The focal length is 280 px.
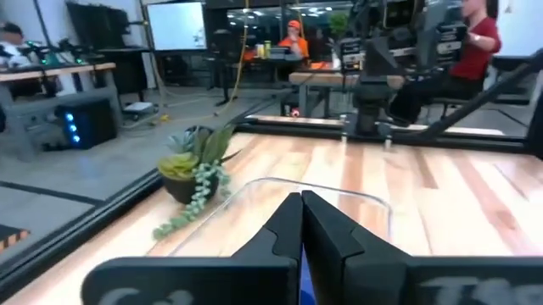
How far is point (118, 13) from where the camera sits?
3.792m

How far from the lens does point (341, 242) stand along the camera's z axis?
65 millimetres

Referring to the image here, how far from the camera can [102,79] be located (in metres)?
3.271

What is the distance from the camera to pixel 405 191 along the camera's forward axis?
1.548ft

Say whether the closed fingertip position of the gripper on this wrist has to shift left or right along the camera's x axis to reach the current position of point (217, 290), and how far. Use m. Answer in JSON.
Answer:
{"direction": "left", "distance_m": 0.018}

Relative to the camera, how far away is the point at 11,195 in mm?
2079

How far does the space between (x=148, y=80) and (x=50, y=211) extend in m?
2.881

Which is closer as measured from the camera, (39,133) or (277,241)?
(277,241)

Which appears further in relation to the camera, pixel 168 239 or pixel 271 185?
pixel 271 185

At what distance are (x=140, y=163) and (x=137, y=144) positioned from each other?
59.7cm

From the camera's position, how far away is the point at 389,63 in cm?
38.7

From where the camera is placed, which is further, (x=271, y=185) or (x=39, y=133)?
(x=39, y=133)

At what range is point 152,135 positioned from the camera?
3.283 meters

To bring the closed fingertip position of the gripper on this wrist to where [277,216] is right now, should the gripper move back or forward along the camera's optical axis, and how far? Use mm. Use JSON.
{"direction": "back", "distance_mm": 29}

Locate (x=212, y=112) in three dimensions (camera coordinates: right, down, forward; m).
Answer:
(-0.843, -0.594, 3.764)

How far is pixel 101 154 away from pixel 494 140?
3136mm

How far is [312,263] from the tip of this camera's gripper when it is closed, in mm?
29

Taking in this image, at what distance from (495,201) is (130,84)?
436.4cm

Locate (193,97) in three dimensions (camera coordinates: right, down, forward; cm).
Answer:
(-138.1, -99.9, 467.4)

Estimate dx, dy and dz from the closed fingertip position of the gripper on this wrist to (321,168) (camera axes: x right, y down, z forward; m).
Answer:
(0.088, 0.007, 0.455)

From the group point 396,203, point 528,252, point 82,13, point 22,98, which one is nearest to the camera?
point 528,252

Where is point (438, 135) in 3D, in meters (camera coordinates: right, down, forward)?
(0.394, -0.047, 0.656)

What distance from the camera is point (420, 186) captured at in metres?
0.485

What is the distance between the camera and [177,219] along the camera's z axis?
0.405 meters

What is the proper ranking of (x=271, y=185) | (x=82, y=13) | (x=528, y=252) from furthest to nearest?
(x=82, y=13) > (x=271, y=185) > (x=528, y=252)

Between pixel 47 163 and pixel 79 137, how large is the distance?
38.8cm

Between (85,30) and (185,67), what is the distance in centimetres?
139.7
